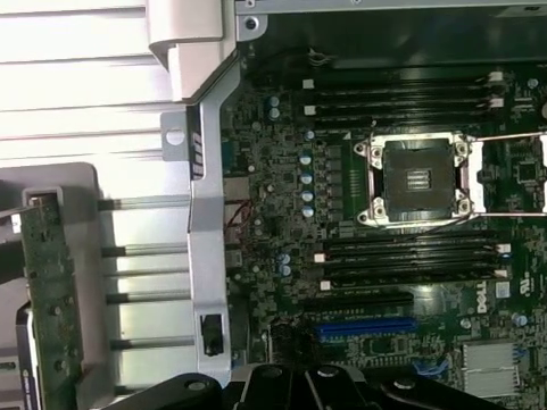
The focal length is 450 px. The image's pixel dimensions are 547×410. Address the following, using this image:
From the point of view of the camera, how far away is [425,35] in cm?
27.5

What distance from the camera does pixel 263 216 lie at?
35.8cm

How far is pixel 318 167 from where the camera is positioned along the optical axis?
35.8cm

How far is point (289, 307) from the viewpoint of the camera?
363 millimetres

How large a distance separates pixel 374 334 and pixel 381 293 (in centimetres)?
3.4

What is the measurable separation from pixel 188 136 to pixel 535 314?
323mm

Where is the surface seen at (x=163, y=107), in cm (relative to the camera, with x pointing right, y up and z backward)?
(-9.2, 8.1, -37.1)

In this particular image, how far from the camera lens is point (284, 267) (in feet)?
1.167

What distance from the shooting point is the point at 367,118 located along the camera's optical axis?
0.357 meters

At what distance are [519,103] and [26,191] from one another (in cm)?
39.0

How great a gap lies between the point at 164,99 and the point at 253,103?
76mm

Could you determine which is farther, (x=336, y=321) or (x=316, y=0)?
(x=336, y=321)

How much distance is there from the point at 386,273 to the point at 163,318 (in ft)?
0.620

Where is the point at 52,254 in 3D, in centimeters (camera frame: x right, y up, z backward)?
(-15.9, -3.6, -32.0)

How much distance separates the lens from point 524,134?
0.355m

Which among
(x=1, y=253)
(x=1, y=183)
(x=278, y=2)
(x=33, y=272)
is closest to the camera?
(x=278, y=2)

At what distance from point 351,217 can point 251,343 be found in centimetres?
13.0

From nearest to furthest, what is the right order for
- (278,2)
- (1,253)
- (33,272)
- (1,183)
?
1. (278,2)
2. (33,272)
3. (1,253)
4. (1,183)

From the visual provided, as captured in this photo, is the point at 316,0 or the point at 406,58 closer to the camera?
the point at 316,0

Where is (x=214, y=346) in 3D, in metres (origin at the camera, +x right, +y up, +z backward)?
(-0.028, -0.067, -0.212)

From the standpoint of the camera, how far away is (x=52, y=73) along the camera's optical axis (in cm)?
36.8

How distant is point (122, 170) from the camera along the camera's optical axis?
0.372 metres

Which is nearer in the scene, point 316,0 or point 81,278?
point 316,0
